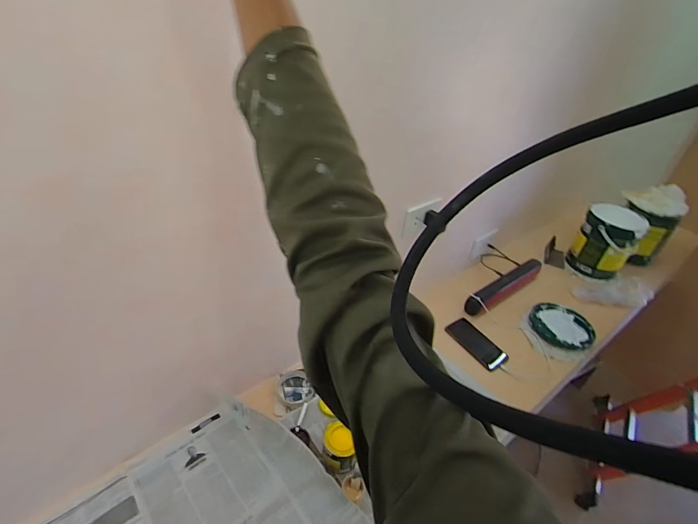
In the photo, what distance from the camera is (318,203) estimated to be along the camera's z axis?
293 millimetres

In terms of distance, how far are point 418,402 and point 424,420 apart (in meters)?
0.011

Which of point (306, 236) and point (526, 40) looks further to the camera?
point (526, 40)

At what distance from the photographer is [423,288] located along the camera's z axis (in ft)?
3.602

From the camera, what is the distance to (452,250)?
3.879 ft

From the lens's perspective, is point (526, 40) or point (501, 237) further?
point (501, 237)

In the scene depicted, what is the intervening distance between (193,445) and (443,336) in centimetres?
66.2

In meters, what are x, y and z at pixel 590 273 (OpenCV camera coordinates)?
(0.780, 0.038, 1.258)

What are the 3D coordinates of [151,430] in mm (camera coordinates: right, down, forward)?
(-395, 336, 777)

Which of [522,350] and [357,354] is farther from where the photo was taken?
[522,350]

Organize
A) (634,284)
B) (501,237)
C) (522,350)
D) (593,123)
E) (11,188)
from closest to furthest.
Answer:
(593,123)
(11,188)
(522,350)
(634,284)
(501,237)

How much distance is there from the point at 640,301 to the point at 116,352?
1384 millimetres

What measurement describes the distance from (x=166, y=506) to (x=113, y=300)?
380mm

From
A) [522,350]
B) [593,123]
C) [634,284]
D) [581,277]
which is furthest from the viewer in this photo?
[581,277]

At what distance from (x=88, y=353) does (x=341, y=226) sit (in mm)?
617

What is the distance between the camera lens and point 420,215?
94.7 centimetres

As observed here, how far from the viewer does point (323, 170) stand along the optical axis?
28.9 cm

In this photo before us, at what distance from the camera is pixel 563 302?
3.932 ft

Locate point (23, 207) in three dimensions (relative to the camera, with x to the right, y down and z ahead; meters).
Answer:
(-0.482, -0.080, 0.576)

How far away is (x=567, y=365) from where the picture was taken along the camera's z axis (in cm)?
98.5

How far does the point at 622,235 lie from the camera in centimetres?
112.2

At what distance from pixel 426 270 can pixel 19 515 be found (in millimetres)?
992

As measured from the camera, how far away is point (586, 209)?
1209 millimetres
